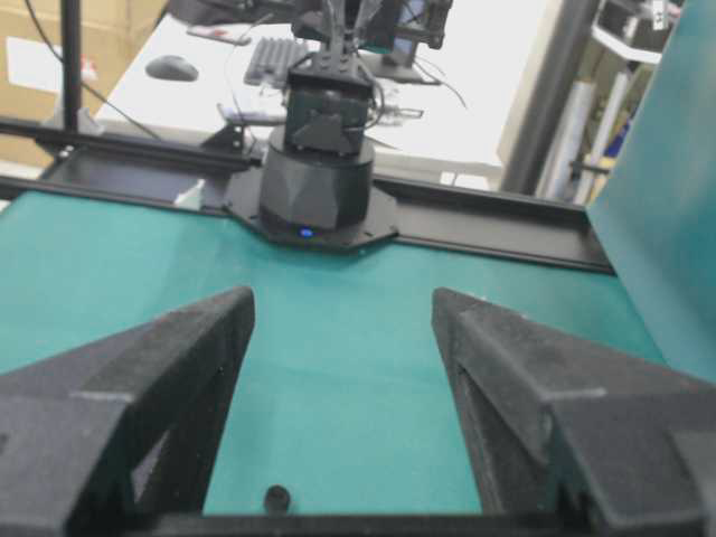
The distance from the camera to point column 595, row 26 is 2476 millimetres.
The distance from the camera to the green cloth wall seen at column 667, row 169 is 803 millimetres.
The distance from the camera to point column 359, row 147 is 792 millimetres.
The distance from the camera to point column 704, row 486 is 78 millimetres.
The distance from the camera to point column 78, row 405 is 85 millimetres.
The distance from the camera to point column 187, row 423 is 124 millimetres.
